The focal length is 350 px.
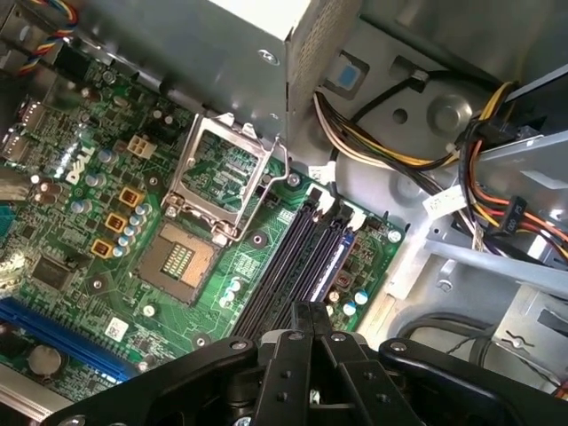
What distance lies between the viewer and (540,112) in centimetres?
15.0

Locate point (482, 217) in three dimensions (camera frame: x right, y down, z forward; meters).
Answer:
(0.111, 0.000, 0.195)

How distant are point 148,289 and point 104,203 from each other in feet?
0.201

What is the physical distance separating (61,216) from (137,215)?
0.165ft

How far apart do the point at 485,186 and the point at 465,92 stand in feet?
0.215

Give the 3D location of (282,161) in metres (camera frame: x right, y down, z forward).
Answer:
(-0.001, -0.033, 0.210)

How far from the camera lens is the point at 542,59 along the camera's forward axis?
0.567 feet

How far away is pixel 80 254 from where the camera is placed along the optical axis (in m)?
0.221

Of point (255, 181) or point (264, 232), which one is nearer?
point (255, 181)

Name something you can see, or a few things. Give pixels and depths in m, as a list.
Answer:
- motherboard (107, 267): 0.222 m

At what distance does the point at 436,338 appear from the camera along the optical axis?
0.238m

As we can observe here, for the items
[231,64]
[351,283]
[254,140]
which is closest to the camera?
[231,64]

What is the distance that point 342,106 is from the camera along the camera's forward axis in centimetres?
22.7

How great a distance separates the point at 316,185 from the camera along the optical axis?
219 mm

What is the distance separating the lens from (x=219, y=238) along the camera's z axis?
219mm

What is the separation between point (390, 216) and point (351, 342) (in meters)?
0.130

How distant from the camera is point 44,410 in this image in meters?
0.210
